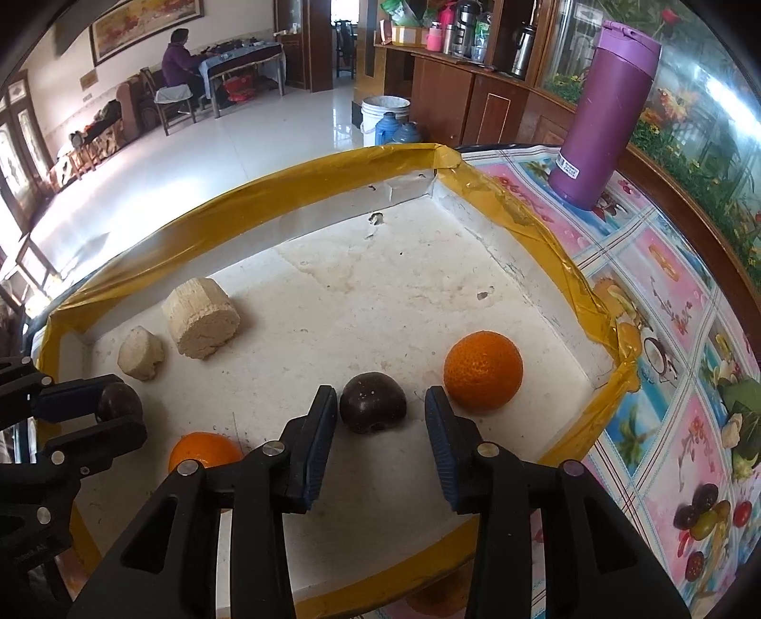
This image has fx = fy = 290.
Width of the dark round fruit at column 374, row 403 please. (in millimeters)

27 millimeters

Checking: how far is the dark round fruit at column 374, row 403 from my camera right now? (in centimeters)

11 centimeters

